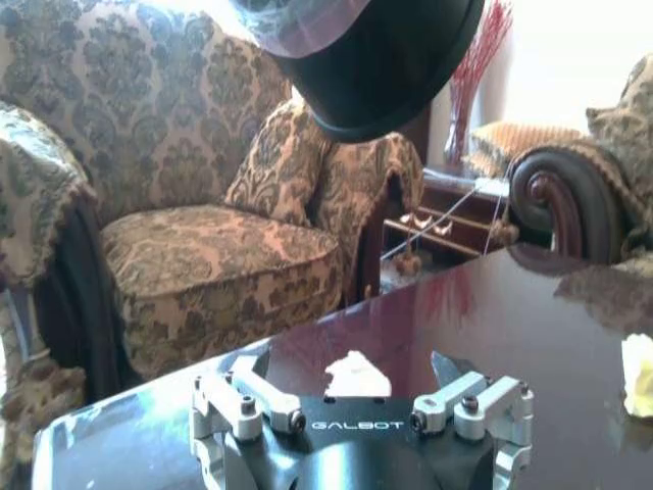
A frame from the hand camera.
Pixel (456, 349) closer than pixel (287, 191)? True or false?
true
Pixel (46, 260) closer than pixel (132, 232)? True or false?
true
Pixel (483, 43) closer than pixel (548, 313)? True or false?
false
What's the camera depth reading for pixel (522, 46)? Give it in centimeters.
189.1cm
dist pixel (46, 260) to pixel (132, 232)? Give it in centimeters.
38.8cm
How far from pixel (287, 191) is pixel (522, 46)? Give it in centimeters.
169.3cm
